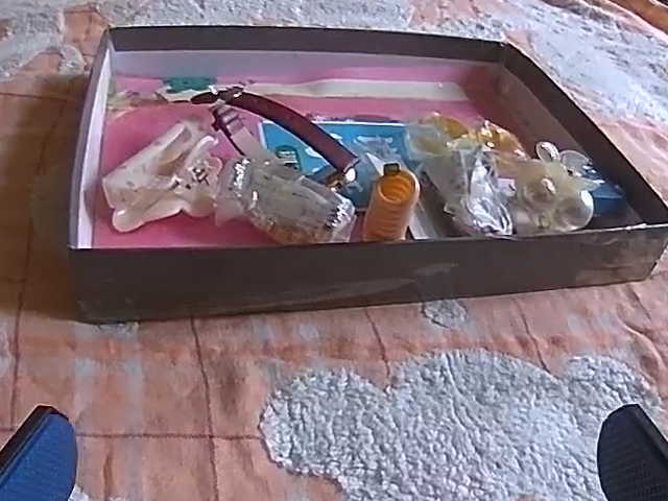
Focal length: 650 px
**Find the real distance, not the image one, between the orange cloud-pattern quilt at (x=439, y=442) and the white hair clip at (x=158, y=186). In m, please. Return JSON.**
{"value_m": 0.168}

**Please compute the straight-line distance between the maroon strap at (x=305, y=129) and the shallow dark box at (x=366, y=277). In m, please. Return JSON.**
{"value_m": 0.088}

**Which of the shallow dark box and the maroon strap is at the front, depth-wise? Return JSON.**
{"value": "shallow dark box"}

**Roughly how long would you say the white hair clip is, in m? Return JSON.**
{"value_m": 0.059}

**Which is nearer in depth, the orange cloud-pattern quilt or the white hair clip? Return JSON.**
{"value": "orange cloud-pattern quilt"}

